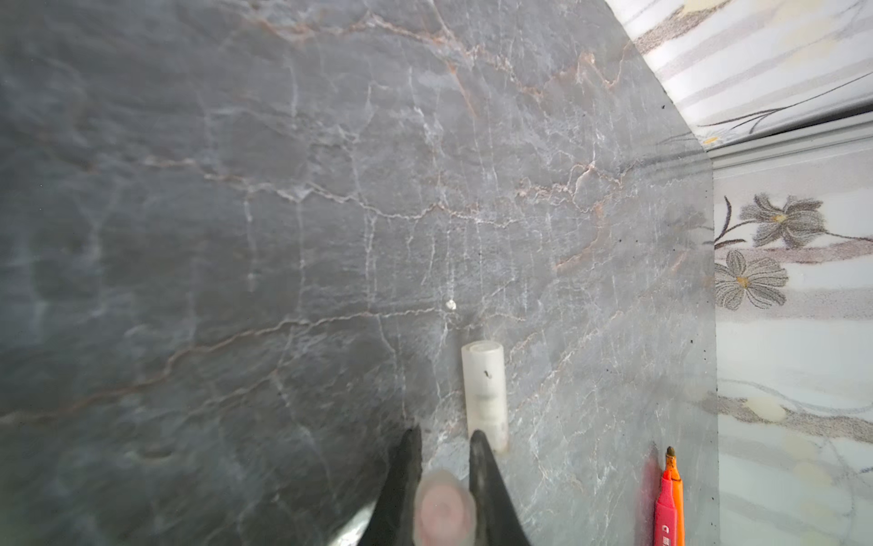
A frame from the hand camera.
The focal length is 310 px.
The approach-axis offset between the TCP and the red marker at pixel (665, 508) is 84 mm.
In the camera picture, the vertical way to aim at the orange marker at pixel (671, 472) is down.
To be in line with the orange marker at pixel (671, 472), the fingertips should slide 204 mm to the right.
To be in line with the red marker at pixel (665, 508), the fingertips should slide 190 mm to the right.
